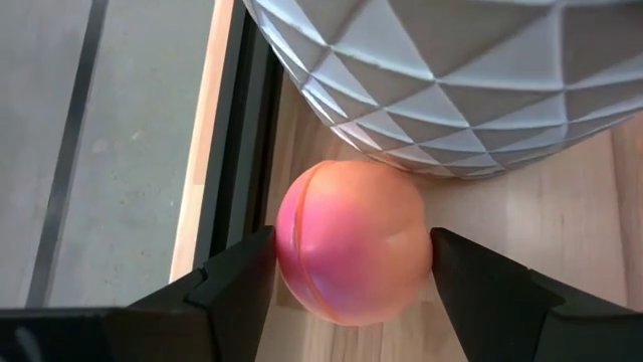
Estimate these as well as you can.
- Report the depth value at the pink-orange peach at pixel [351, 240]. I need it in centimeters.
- That's 9.3 centimeters.
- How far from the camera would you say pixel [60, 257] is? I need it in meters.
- Depth: 1.155 meters.
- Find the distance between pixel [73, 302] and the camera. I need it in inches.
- About 43.7 inches from the camera.
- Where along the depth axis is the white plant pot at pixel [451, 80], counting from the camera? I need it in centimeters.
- Depth: 5.3 centimeters.
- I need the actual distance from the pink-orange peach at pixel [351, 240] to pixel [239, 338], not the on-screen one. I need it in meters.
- Around 0.038 meters.
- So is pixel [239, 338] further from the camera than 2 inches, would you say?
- Yes.
